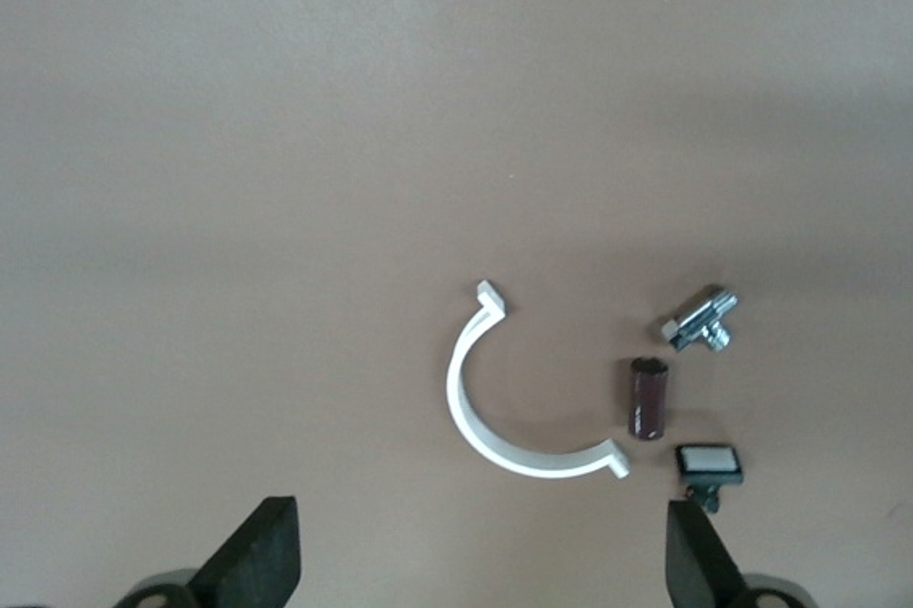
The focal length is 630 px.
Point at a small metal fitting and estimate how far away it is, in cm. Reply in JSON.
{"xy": [697, 323], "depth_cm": 47.2}
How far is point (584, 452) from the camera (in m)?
0.534
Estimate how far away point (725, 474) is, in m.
0.502
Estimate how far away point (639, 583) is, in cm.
58.9
